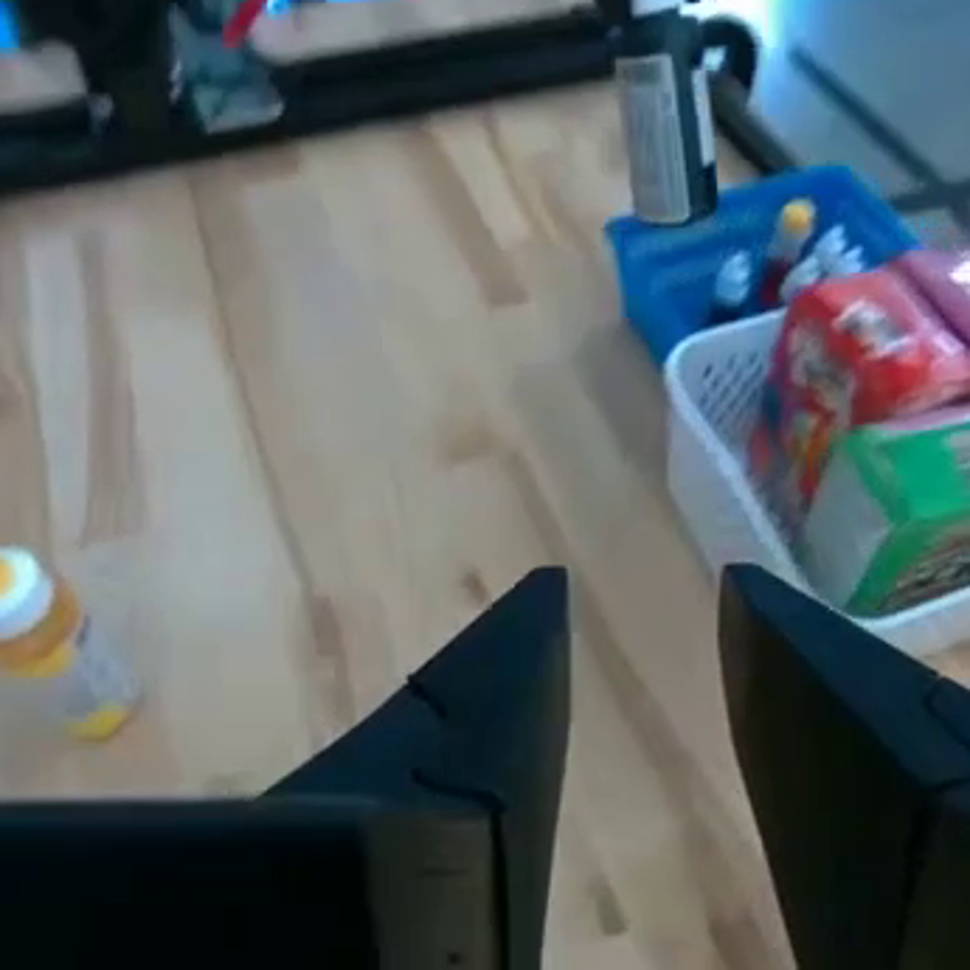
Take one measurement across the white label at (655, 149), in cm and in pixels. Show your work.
Physical size ≈ 6.2 cm
Endpoints: (642, 56), (665, 221)
Size in the image = √((665 - 642)² + (221 - 56)²) = 167 px
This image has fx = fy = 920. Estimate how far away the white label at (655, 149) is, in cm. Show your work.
Distance = focal length · physical size / size in the image = 920 · 6.2 / 167 = 34.2 cm
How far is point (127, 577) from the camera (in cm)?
40.6
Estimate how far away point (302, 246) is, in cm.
54.9
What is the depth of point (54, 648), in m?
0.312
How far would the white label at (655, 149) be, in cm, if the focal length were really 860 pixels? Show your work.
Distance = focal length · physical size / size in the image = 860 · 6.2 / 167 = 31.9 cm
